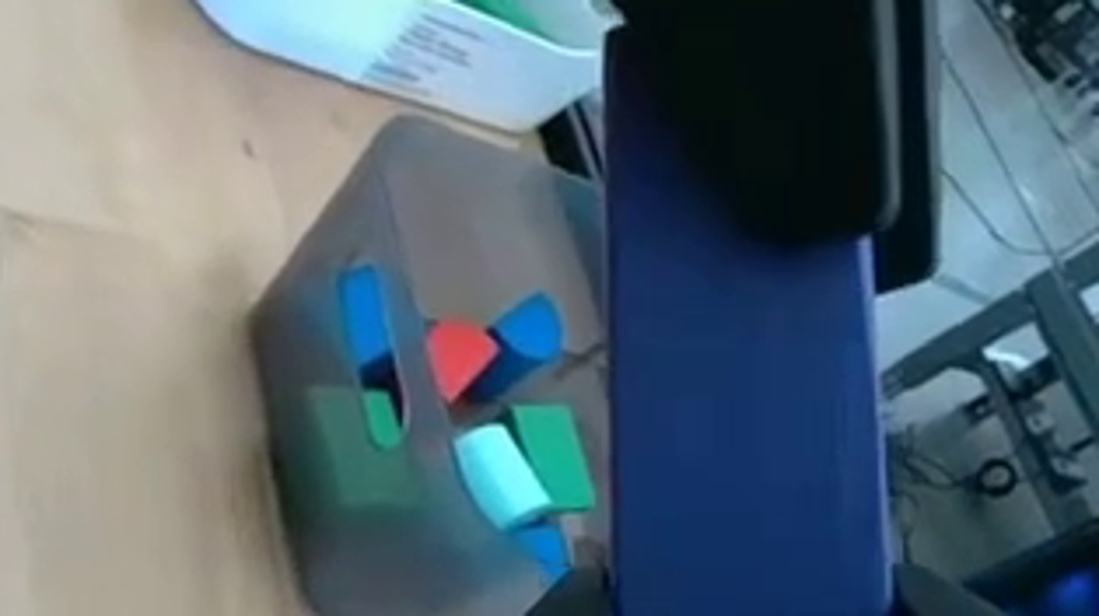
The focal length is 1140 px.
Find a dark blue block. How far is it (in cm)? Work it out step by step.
Location: (743, 383)
Opposite edges: (614, 432), (876, 427)
Size in the image = √((876 - 614)² + (432 - 427)²) = 262 px
True size ≈ 2.3 cm
Distance = focal length · true size / size in the image = 1140 · 2.3 / 262 = 10.0 cm
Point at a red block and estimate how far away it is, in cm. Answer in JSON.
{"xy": [463, 348], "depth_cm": 37.1}
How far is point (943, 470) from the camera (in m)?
2.881
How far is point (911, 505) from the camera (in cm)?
266.7
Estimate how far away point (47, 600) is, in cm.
26.6
